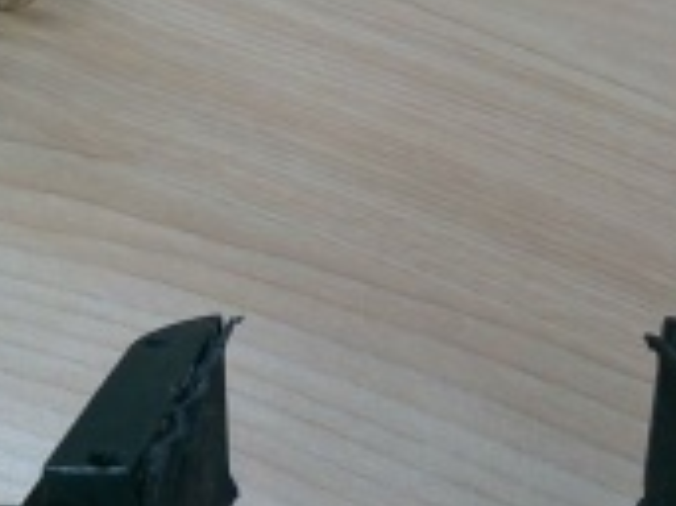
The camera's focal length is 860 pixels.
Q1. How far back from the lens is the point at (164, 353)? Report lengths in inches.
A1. 3.7 in

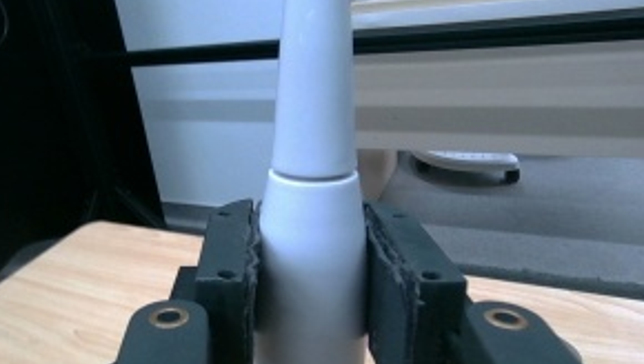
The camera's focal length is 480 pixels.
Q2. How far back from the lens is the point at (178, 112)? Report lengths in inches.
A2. 62.7 in

